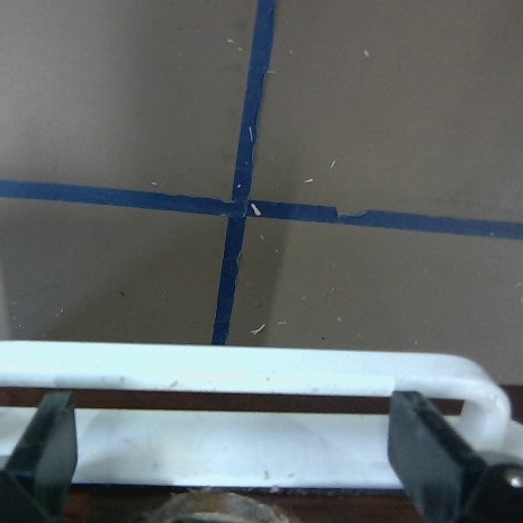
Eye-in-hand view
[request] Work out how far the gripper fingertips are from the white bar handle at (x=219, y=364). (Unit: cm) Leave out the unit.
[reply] 2.1
